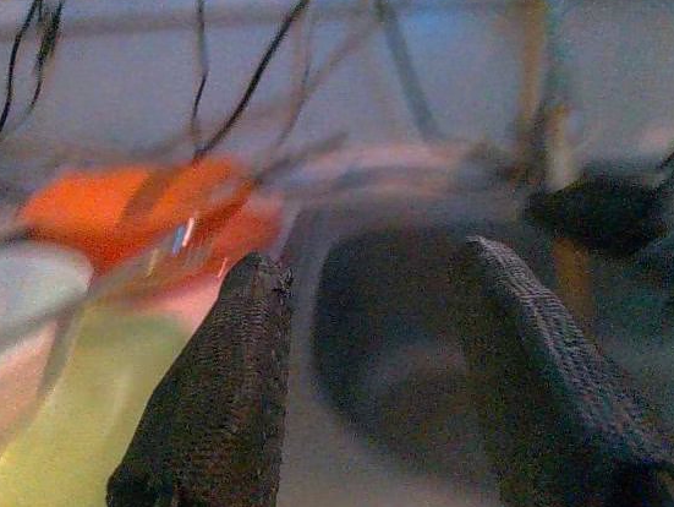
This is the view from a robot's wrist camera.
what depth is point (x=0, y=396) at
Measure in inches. Approximately 6.0 inches.
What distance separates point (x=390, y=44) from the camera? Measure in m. Roughly 0.505 metres.
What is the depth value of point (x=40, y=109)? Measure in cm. It's 53.7 centimetres away.
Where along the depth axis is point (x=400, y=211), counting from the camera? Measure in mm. Maybe 489 millimetres.
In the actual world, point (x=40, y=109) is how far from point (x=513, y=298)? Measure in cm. Estimated: 60.6 centimetres.
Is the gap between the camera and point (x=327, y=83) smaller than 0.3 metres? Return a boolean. false
